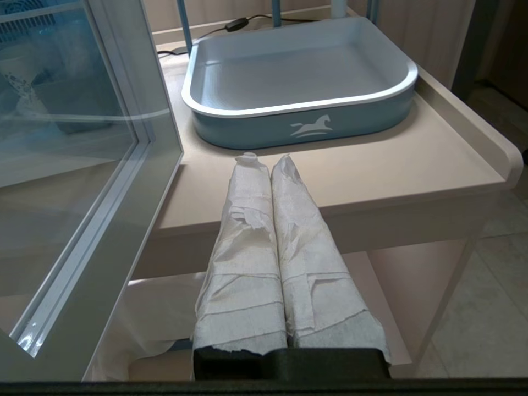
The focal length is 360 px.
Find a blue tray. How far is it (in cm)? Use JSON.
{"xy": [302, 121], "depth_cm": 47.6}
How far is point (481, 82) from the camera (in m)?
2.249
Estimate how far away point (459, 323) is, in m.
1.182
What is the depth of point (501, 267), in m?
1.305
